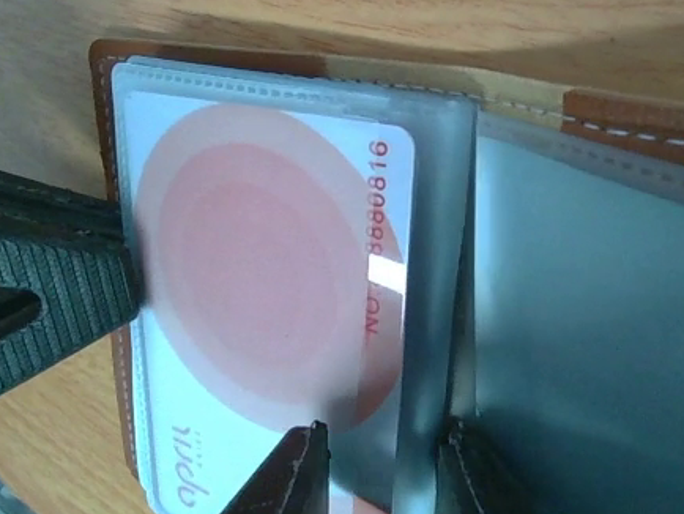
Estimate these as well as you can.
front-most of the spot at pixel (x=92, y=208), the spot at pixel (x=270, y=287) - The spot at pixel (x=270, y=287).
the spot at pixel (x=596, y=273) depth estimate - 0.075 m.
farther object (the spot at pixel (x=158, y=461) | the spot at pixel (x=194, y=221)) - The spot at pixel (x=158, y=461).
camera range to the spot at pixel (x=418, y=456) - 0.093 m.
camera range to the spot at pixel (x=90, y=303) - 0.111 m.
